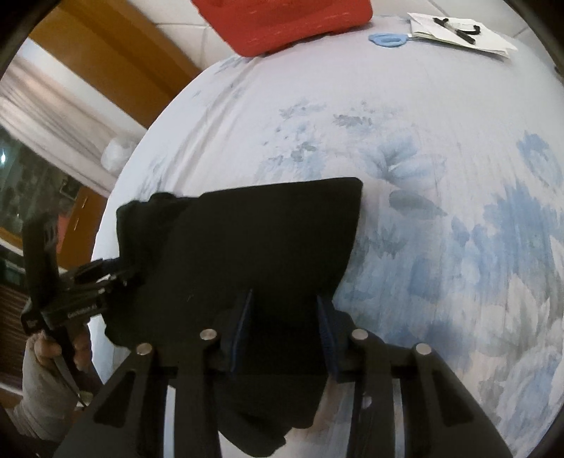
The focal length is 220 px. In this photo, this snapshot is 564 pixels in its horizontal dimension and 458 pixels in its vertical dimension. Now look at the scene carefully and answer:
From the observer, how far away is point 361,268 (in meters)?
0.126

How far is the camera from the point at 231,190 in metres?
0.188

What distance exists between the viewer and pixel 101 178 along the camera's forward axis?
1018 mm

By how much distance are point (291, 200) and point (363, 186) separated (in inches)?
2.09

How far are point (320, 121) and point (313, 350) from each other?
0.194m

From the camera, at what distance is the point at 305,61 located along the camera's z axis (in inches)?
10.02

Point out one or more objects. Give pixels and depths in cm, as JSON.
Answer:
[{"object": "garment", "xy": [264, 229], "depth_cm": 15.3}]

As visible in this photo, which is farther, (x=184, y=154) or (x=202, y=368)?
(x=184, y=154)

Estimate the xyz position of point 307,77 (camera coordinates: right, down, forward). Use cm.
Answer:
(3.3, -21.4, 23.1)

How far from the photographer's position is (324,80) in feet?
0.699

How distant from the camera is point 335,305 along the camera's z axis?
0.125m

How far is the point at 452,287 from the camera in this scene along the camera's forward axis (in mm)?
95

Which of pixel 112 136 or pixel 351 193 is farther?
pixel 112 136

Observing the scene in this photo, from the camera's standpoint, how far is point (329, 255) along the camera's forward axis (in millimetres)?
130

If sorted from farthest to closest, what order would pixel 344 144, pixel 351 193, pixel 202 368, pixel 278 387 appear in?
pixel 344 144 → pixel 351 193 → pixel 278 387 → pixel 202 368

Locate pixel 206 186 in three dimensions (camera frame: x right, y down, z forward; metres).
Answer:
(-0.085, -0.058, 0.229)

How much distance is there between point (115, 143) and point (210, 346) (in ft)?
4.920

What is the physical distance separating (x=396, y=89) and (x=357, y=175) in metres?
0.123
